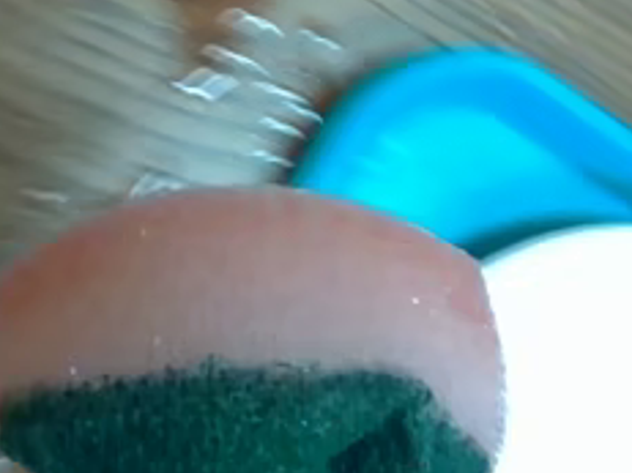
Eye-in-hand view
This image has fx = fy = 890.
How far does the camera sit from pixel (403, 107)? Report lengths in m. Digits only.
0.250
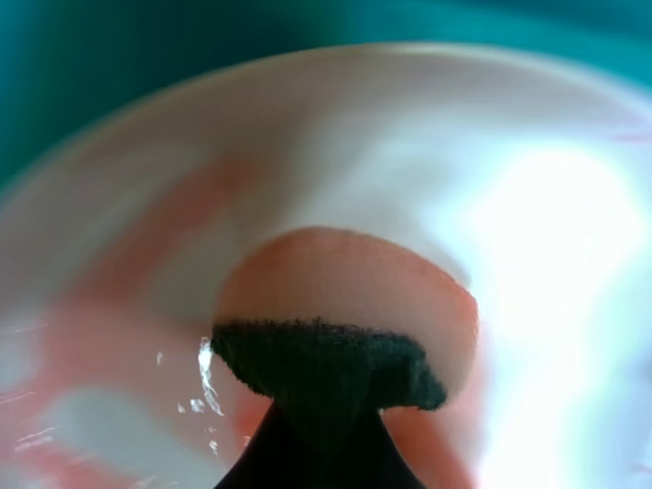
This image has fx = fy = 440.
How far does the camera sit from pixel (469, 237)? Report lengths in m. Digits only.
0.090
